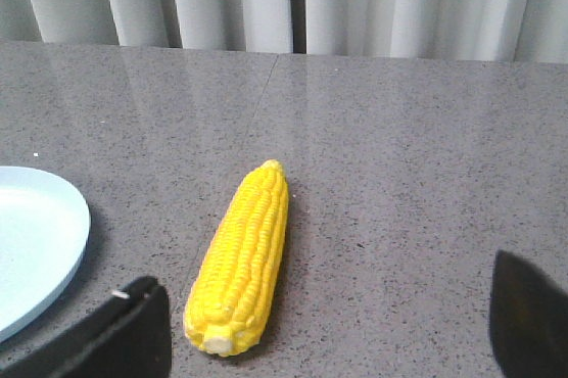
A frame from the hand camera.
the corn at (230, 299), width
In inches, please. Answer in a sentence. The width across the corn at (230, 299) works out to 1.8in.
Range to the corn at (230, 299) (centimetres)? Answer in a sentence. The estimated depth of the corn at (230, 299) from the camera is 28.8cm.
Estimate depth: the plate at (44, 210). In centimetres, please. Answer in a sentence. The estimated depth of the plate at (44, 210) from the camera is 40.9cm.
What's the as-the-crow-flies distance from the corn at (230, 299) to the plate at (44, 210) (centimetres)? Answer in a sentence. The corn at (230, 299) and the plate at (44, 210) are 21.4cm apart.
